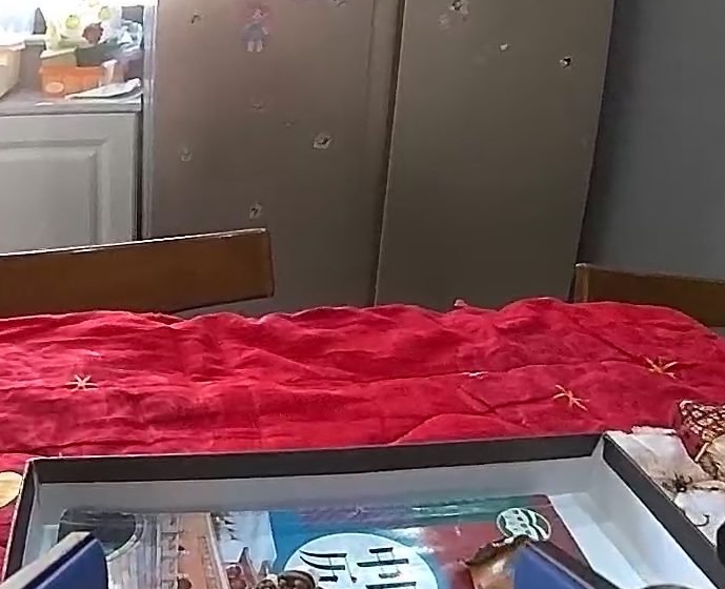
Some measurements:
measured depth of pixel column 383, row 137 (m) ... 1.5
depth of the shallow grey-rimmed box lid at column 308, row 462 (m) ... 0.4
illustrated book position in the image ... column 224, row 563
